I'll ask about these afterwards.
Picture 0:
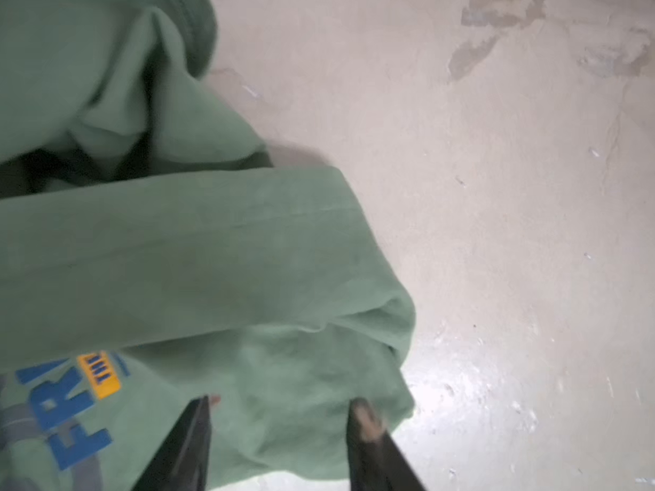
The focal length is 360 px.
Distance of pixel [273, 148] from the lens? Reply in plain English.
It's 17.8cm away.
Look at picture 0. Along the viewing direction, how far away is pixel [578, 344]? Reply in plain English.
Close to 21.9cm.
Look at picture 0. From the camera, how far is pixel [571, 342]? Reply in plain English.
Around 21.8cm.
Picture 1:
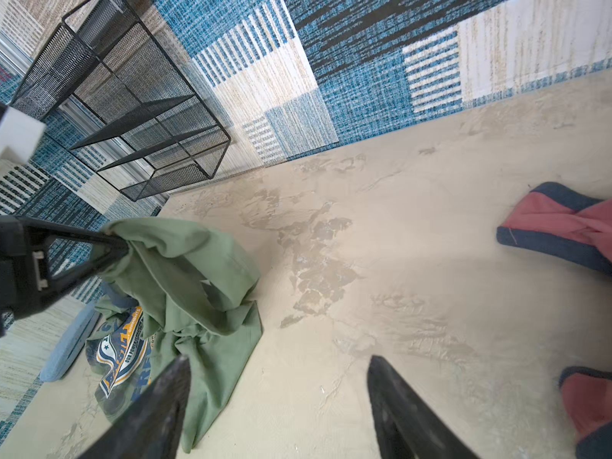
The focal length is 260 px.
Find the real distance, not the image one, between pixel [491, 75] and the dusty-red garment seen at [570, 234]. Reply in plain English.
Best guess: 28.8cm.
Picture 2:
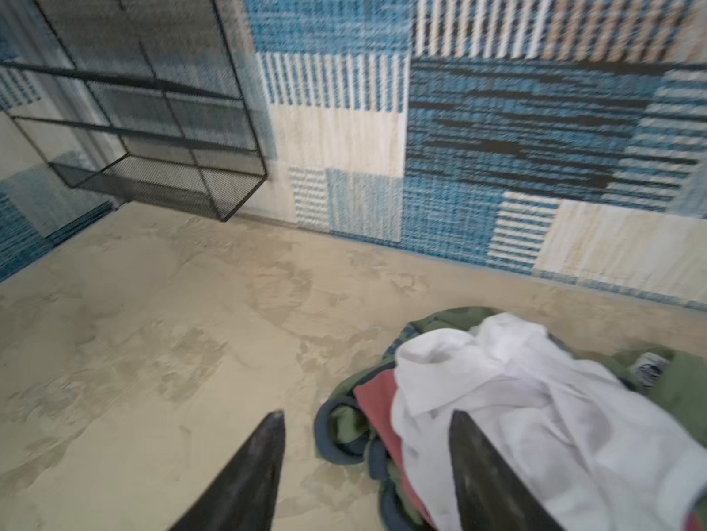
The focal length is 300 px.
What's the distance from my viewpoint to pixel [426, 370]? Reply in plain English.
The depth is 22.2cm.
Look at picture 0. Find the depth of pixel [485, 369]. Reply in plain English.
Around 20.8cm.
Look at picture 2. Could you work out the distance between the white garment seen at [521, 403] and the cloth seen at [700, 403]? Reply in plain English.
Roughly 19.5cm.
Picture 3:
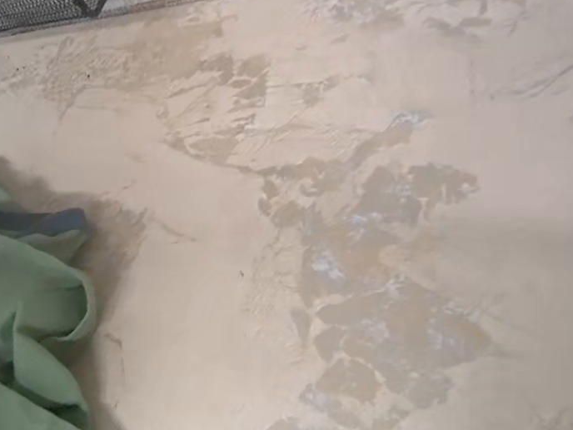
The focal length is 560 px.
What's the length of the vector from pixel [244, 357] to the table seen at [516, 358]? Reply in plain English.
About 13.2cm apart.
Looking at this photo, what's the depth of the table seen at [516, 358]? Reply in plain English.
That's 27.2cm.
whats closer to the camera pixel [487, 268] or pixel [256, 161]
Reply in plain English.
Looks like pixel [487, 268].
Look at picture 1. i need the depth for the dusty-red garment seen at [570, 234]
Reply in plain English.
23.3cm.
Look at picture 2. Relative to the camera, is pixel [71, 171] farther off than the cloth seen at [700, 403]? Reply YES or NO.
YES
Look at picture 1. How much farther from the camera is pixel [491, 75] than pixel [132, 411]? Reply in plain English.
About 34.9cm.
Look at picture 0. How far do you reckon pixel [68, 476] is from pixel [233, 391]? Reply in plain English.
My estimate is 9.1cm.
